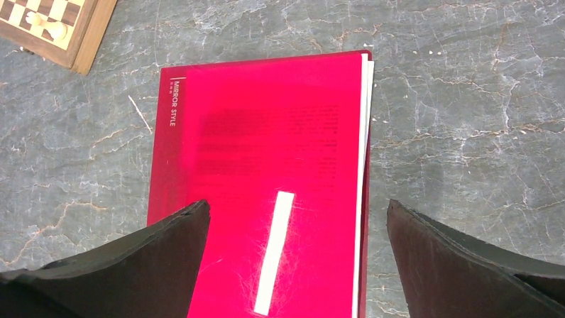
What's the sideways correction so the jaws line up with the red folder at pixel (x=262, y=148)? Left 1.5 inches.
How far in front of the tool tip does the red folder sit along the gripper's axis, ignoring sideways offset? 5.4 inches.
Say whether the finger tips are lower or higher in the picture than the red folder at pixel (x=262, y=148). Lower.
